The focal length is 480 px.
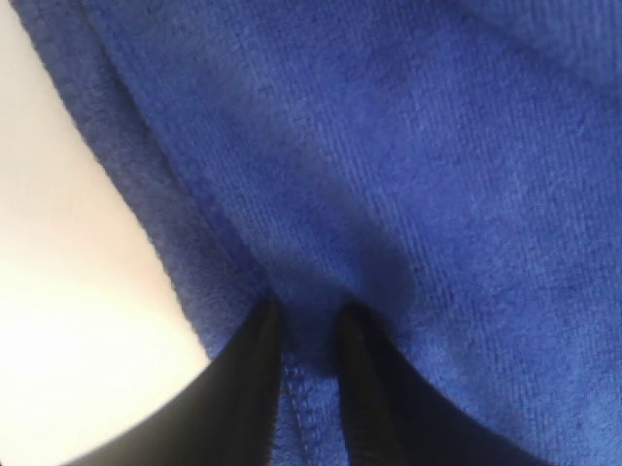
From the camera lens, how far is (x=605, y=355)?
107 mm

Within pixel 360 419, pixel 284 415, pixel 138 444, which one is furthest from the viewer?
pixel 284 415

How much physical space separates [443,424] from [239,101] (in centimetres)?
6.9

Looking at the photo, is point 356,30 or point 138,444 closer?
point 138,444

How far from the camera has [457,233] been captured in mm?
102

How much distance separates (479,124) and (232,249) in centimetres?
5.9

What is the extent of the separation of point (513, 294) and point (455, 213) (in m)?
0.02

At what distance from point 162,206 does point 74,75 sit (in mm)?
32

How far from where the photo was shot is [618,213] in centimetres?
10.0

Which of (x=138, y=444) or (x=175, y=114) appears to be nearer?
(x=138, y=444)

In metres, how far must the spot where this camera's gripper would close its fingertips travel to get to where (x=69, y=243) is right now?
0.06

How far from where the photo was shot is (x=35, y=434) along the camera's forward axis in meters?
0.14

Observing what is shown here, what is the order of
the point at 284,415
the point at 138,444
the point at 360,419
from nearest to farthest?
the point at 138,444 → the point at 360,419 → the point at 284,415

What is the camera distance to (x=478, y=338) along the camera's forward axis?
4.18 inches

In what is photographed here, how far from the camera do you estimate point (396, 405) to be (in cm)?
7.4

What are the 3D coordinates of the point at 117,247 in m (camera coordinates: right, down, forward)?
(-0.047, 0.008, 0.118)

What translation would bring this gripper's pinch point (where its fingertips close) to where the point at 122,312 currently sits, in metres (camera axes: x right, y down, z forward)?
(-0.048, -0.007, 0.005)

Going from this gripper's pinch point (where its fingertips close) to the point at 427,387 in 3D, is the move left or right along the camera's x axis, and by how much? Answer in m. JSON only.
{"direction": "right", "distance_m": 0.020}

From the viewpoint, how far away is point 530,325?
0.347ft

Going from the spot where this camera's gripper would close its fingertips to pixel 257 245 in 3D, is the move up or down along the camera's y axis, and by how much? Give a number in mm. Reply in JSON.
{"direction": "up", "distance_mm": 25}

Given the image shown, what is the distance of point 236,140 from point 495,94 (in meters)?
0.05

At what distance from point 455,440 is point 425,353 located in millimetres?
46

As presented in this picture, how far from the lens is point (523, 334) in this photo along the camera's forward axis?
0.348 ft

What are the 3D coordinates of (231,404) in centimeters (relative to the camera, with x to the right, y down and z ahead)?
(-1.2, 2.9, 7.3)

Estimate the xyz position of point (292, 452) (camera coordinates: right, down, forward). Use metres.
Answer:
(-0.004, 0.059, 0.120)

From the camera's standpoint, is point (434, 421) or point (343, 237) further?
point (343, 237)

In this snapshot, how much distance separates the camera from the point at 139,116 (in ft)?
0.34
